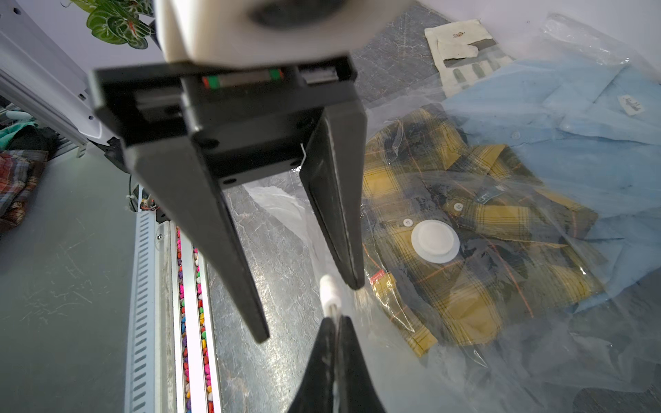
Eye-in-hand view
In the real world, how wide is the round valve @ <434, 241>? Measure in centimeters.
I'd estimate 6.0 cm.
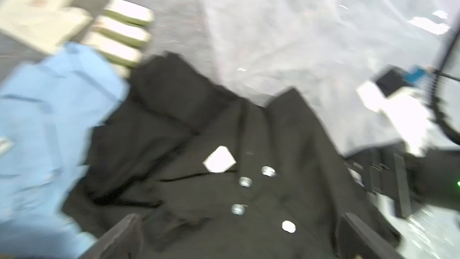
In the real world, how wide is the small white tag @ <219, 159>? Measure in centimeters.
I'd estimate 3.7 cm.
